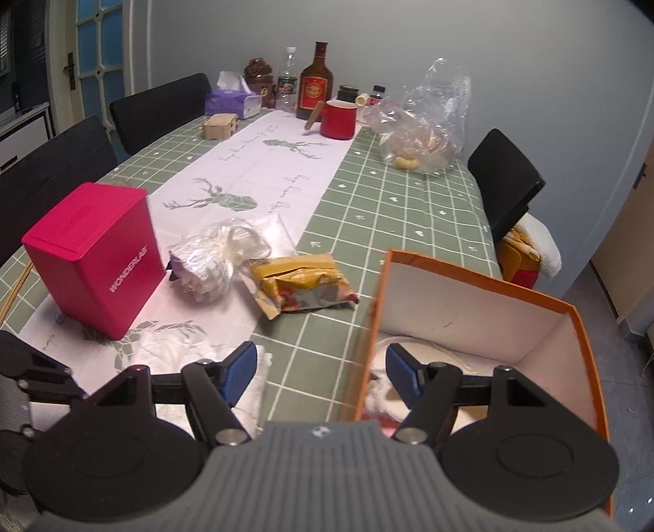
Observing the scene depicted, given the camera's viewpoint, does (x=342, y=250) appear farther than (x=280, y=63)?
No

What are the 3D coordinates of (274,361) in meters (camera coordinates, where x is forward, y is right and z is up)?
(0.289, -0.047, -0.083)

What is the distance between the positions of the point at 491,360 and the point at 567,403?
4.70 inches

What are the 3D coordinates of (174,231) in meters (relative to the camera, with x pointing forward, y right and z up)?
(0.407, -0.214, 0.064)

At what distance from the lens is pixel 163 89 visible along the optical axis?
2.225ft

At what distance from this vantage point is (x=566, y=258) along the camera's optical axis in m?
1.09

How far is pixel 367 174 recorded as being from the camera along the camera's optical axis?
606mm

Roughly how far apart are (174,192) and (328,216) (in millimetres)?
274

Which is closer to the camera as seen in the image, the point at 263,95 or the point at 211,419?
the point at 211,419

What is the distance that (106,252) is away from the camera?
22.9cm

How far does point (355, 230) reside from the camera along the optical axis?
458mm

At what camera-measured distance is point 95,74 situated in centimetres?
103.7

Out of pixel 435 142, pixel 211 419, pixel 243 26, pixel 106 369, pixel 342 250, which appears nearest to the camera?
pixel 211 419

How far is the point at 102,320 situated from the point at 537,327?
0.45 metres

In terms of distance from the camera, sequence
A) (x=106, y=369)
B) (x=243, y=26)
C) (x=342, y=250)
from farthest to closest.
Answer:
(x=243, y=26) → (x=342, y=250) → (x=106, y=369)

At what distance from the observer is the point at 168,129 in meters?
0.71

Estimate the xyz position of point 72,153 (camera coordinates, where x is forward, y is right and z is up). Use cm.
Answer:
(44.3, -52.3, 25.6)

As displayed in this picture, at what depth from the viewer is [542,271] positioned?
2.655 feet

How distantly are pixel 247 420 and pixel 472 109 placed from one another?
1053 millimetres

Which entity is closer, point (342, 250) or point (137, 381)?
point (137, 381)

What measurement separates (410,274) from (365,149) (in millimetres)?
548

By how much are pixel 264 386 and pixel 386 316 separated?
0.14 m

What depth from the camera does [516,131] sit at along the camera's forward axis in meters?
0.82
